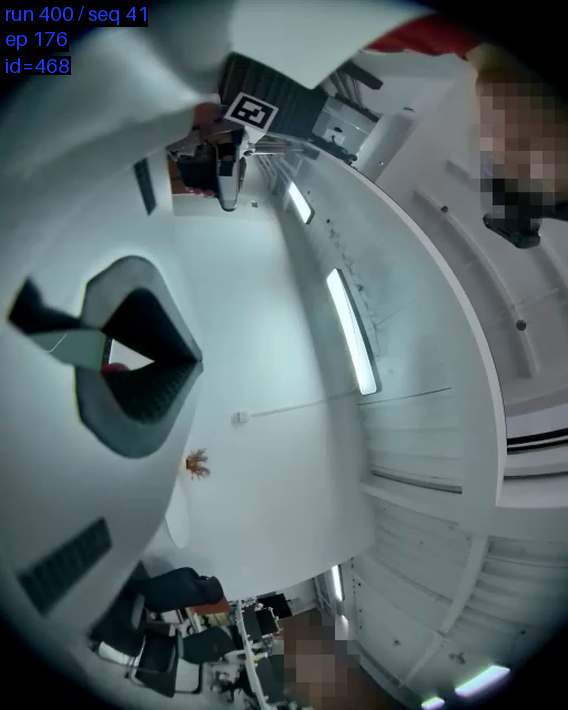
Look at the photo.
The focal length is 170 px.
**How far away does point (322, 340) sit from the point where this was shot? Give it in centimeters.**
198

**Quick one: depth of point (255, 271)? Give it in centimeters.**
201

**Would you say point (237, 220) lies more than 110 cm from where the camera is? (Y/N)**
Y

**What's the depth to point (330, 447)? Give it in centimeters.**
159

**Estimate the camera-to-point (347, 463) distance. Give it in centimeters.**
159

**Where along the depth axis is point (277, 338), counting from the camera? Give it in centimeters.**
179

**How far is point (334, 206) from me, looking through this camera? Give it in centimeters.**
179

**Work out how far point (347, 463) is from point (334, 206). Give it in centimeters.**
324

